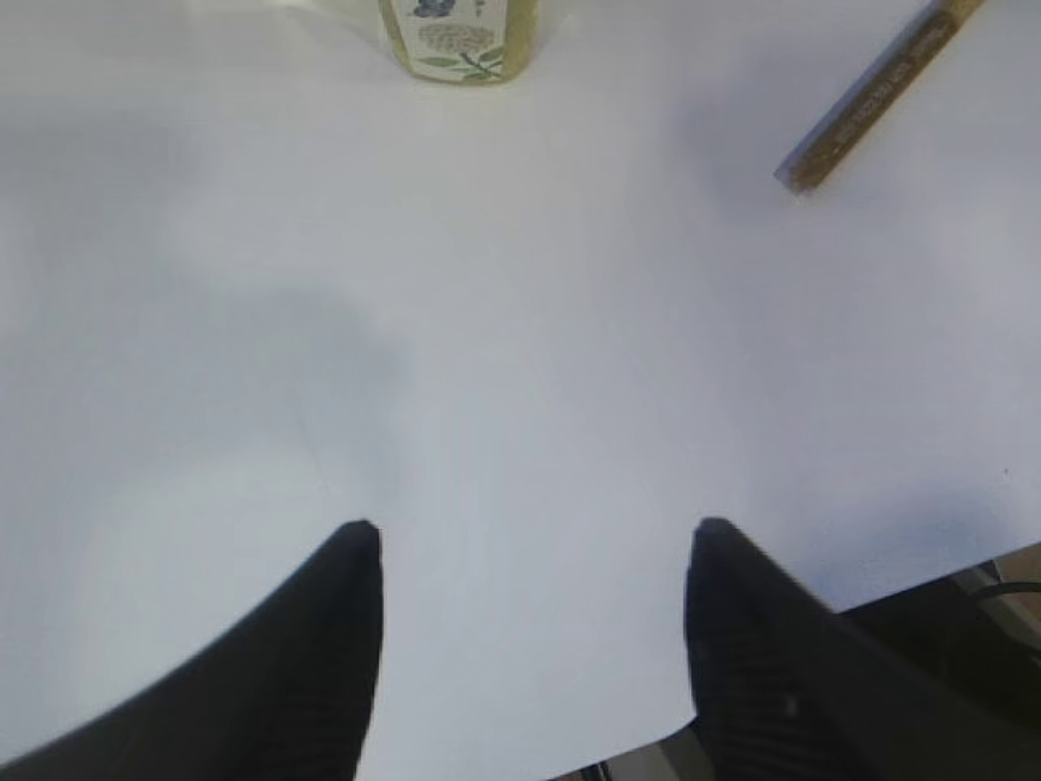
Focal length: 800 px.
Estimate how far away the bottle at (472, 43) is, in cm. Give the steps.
Actual span ~ 5.5 cm
Edge pixels: (392, 43), (532, 43)
Span in the image = 532 - 392 = 140 px
Depth = focal length * actual span / span in the image = 800 * 5.5 / 140 = 31.4 cm
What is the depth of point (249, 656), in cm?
8.1
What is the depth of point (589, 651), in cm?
33.6
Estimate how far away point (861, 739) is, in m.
0.067
